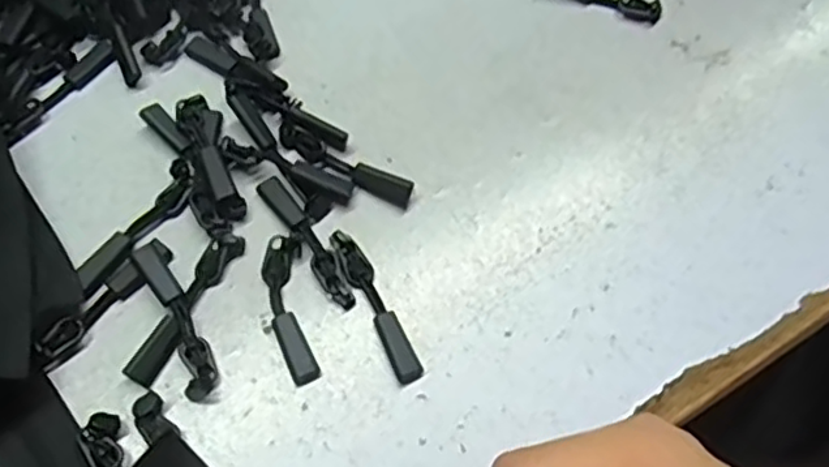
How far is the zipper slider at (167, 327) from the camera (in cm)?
25.9
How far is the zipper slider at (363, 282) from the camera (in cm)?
26.2
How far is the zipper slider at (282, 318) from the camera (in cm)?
26.1
